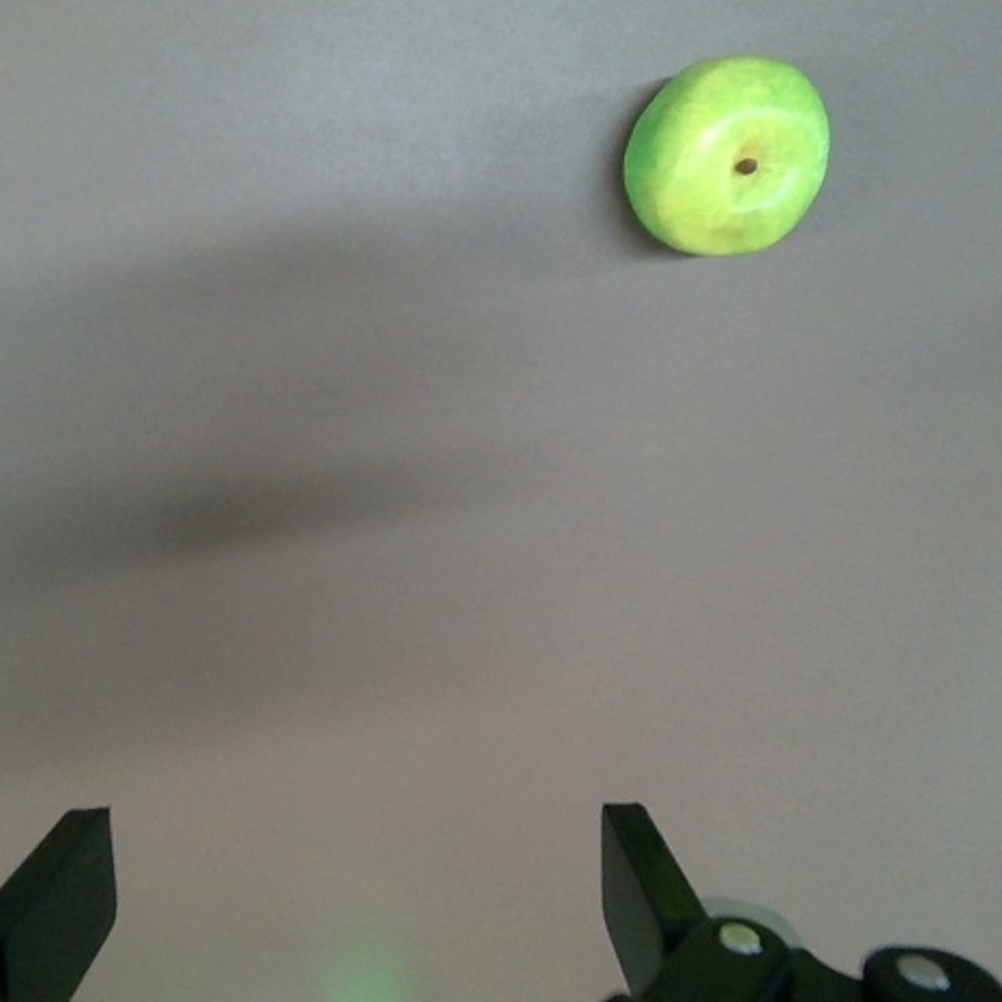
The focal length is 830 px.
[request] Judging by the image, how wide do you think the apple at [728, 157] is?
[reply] About 83 mm across.
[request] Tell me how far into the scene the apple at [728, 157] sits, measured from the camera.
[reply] Roughly 336 mm from the viewpoint.
